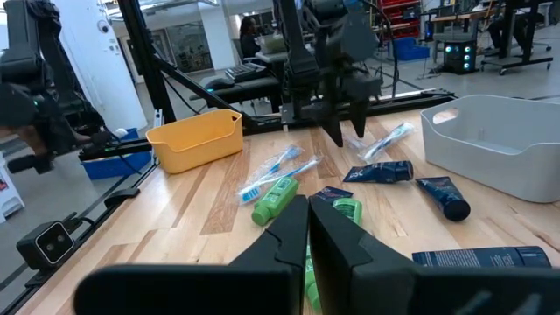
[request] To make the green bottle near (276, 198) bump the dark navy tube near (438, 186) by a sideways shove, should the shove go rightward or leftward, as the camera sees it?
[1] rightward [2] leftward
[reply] [1]
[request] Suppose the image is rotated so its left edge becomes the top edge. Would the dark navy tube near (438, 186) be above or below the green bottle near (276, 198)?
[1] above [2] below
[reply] [2]
